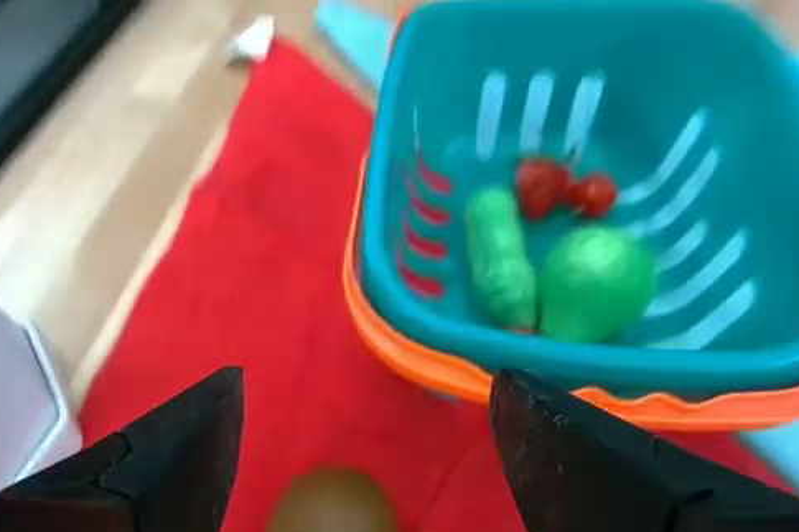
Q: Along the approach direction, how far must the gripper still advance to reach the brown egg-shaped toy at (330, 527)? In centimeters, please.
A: Counting only the direction the gripper points, the brown egg-shaped toy at (330, 527) is ahead of the jaw tips by 4.4 cm.
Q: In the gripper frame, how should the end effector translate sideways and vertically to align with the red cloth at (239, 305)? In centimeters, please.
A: To center the red cloth at (239, 305) on the tool axis, the gripper moves 5.5 cm to the left and 4.4 cm down.
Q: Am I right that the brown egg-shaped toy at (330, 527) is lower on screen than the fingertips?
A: Yes.
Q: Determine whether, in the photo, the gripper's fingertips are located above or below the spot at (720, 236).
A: The gripper's fingertips appear below the spot at (720, 236) in the photo.
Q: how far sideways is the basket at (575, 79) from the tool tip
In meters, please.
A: For the fingers to line up with the basket at (575, 79), the hand should shift 0.133 m to the right.
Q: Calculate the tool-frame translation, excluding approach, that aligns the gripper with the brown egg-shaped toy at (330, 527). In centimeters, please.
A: Aligning the claw with the brown egg-shaped toy at (330, 527) in gripper coordinates takes 0.8 cm to the left and 7.5 cm down.
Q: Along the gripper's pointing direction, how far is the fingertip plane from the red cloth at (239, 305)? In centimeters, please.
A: Depth-wise, along the approach, the red cloth at (239, 305) lies in front of the fingers by 17.1 cm.
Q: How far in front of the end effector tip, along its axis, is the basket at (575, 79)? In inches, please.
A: Counting only the direction the gripper points, the basket at (575, 79) is ahead of the jaw tips by 9.1 in.
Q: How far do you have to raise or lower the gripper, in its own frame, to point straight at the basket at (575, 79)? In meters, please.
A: The TCP, moving up or down in the tool frame to center on the basket at (575, 79), needs to go 0.072 m up.
